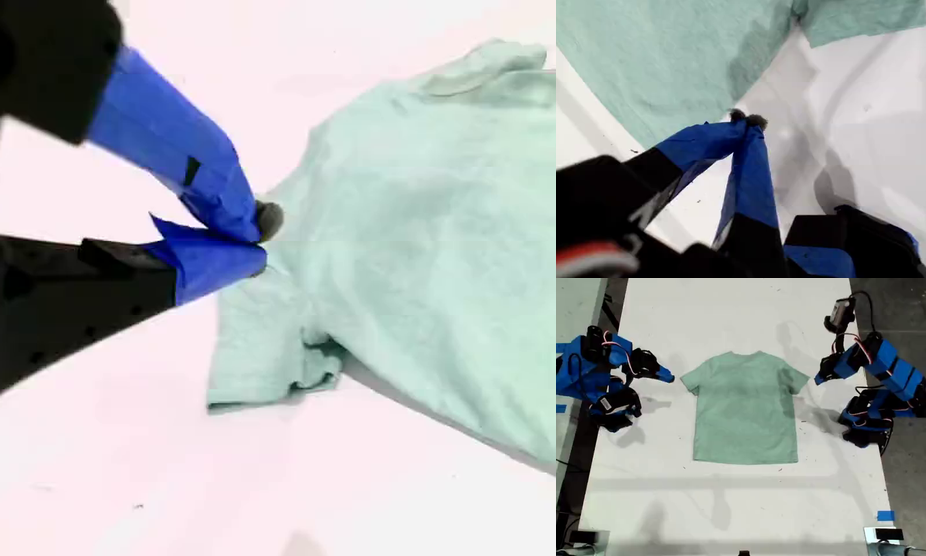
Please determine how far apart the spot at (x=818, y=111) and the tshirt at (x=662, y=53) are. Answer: 16 cm
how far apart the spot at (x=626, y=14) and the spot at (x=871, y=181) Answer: 28 cm
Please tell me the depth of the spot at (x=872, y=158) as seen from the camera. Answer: 26 cm
